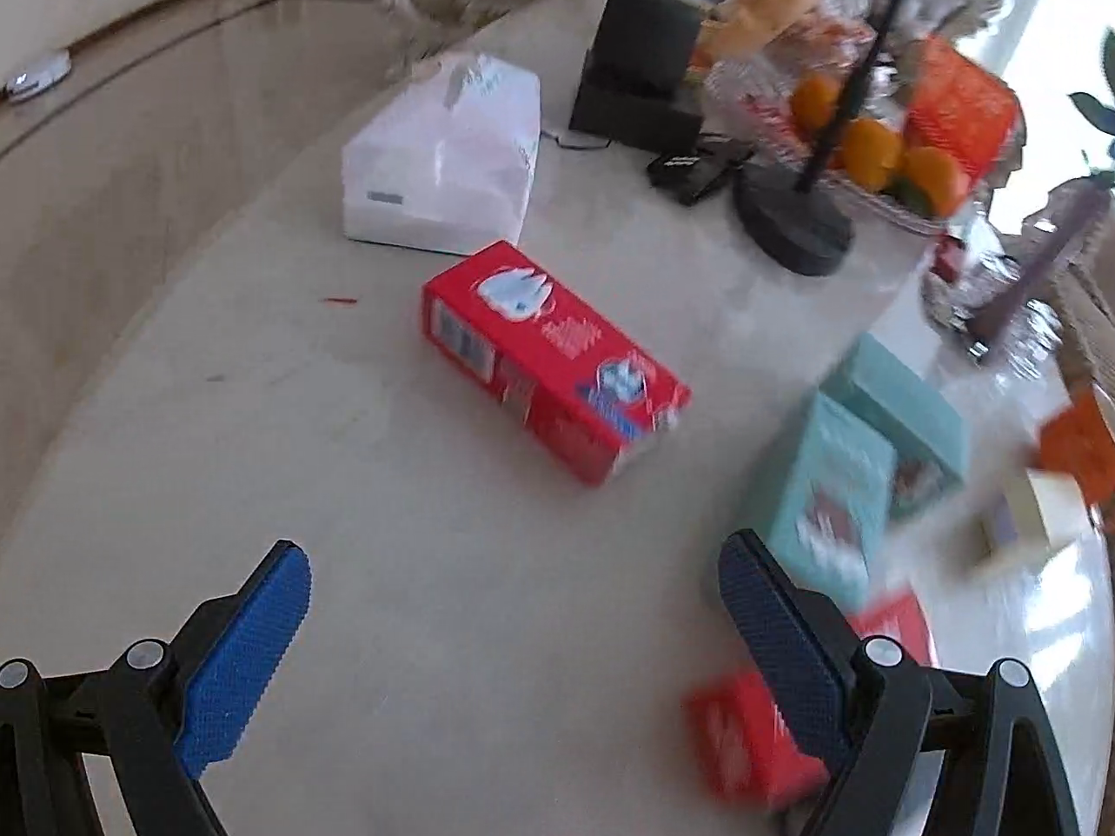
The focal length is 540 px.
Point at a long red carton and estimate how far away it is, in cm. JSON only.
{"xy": [553, 372], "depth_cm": 19.4}
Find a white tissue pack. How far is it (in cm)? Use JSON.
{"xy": [444, 155], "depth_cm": 22.9}
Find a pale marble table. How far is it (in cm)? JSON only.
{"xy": [383, 664], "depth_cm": 16.0}
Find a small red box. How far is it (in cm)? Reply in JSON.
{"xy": [753, 739], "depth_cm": 12.7}
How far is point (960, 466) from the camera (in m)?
0.19
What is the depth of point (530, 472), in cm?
21.0
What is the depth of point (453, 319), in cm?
20.9
